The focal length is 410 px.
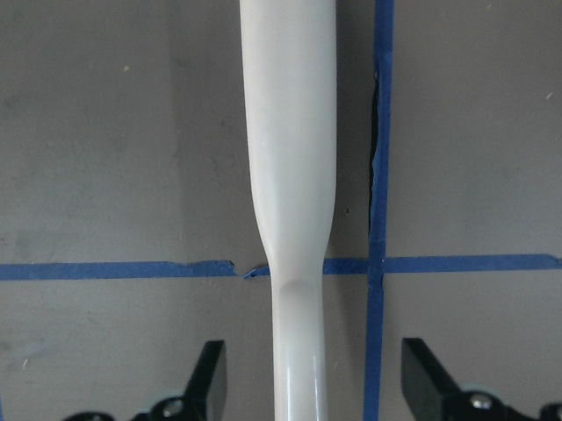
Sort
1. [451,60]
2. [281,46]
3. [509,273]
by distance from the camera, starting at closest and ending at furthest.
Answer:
[281,46] < [451,60] < [509,273]

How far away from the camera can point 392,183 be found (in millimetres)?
228

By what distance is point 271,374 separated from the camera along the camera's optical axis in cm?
25.0

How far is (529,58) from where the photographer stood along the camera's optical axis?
216 mm

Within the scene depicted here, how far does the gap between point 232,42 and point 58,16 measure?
90mm

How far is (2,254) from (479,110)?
27.9 centimetres

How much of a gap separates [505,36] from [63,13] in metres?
0.230

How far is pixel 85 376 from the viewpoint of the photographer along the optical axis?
0.248 metres

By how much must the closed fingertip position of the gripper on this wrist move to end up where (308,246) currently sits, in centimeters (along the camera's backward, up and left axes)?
(-1.6, 4.3, 0.1)

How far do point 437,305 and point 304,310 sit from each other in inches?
4.28

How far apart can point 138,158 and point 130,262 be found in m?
0.060

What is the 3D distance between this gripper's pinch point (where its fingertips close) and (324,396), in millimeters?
27

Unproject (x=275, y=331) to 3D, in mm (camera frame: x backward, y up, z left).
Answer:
(-178, -52, 3)

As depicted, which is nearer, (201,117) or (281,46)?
(281,46)

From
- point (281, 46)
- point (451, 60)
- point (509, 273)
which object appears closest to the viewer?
point (281, 46)

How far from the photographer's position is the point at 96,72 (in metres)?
0.214

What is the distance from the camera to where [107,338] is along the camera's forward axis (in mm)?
244

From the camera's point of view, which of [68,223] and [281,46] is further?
[68,223]

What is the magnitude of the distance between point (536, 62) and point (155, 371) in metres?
0.279

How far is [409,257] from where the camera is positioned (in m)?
0.237

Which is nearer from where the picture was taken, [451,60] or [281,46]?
[281,46]

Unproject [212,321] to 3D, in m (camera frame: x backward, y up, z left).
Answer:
(-0.243, -0.065, 0.041)

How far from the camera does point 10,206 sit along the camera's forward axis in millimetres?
227

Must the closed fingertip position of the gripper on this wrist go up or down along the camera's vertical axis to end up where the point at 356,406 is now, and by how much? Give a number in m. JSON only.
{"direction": "down", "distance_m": 0.064}

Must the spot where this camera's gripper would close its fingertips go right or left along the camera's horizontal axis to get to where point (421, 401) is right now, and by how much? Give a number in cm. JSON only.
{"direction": "right", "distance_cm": 3.2}

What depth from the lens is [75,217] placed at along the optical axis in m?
0.229

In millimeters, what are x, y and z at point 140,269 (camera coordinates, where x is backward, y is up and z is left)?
(-236, -33, 82)
